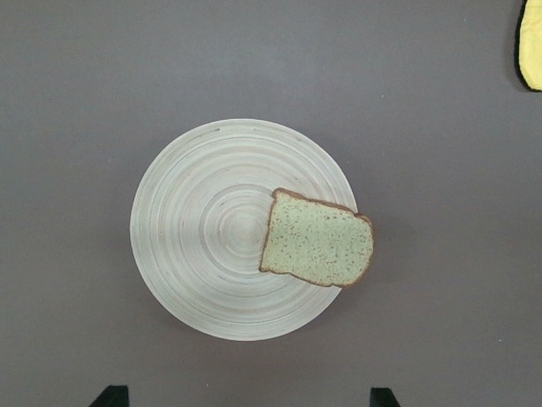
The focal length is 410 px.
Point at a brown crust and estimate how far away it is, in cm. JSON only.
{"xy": [279, 189], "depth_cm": 53.4}
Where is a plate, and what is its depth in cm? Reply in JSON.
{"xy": [203, 200], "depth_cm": 54.7}
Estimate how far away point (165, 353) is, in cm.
61.2
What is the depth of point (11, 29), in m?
0.50
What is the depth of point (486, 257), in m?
0.59
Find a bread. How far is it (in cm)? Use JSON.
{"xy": [319, 242], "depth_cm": 53.3}
